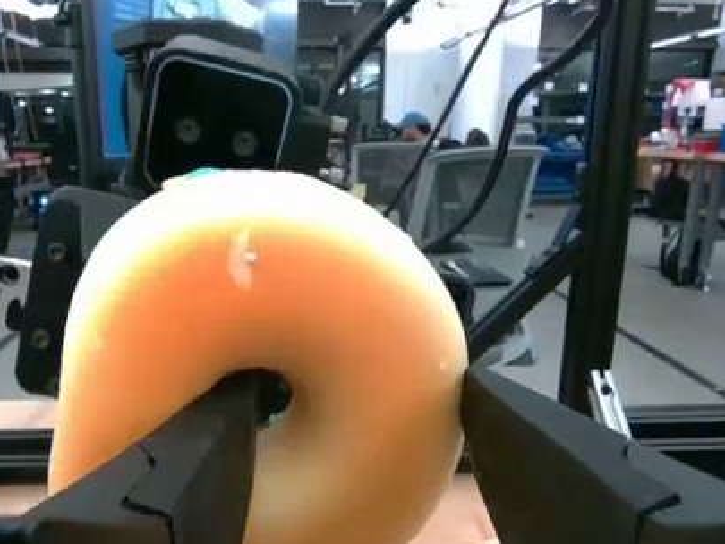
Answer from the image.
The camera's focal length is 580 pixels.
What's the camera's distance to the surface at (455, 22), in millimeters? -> 5358
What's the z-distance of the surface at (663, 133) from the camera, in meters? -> 4.93
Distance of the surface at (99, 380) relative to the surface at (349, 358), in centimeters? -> 4
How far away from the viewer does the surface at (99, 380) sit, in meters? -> 0.08
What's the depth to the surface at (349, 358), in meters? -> 0.09
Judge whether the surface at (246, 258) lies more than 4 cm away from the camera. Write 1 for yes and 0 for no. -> 1
